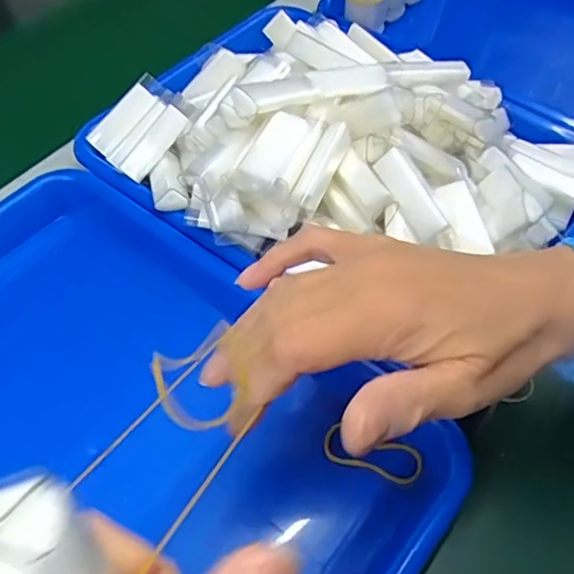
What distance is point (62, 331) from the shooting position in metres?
0.386

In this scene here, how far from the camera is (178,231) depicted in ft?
1.240

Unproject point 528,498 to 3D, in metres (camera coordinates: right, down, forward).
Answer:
(0.145, 0.127, 0.353)

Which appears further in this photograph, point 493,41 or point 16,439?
point 493,41

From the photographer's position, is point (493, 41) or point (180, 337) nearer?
point (180, 337)

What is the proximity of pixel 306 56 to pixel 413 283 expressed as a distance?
0.236 m

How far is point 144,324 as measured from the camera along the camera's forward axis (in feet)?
1.259

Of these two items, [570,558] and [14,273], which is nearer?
[570,558]

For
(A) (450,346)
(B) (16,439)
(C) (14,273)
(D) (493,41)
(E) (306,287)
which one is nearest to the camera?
(A) (450,346)

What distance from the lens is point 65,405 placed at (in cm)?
37.2

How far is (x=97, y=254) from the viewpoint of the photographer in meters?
0.394

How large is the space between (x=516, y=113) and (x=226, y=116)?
0.226 metres

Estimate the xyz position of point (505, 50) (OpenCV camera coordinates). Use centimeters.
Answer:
(21.8, -23.5, 57.5)

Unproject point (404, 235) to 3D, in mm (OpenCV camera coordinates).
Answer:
(70, -31, 350)

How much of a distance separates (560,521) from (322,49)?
0.334m

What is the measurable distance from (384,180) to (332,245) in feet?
0.296

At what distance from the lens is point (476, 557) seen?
357mm

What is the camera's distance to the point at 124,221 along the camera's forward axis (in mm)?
392

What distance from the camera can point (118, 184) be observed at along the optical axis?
0.401 meters

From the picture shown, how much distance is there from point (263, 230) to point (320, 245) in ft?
0.318

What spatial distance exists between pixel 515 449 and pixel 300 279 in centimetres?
20.5

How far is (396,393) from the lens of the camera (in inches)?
7.87

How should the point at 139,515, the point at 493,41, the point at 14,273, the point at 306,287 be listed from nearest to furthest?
1. the point at 306,287
2. the point at 139,515
3. the point at 14,273
4. the point at 493,41
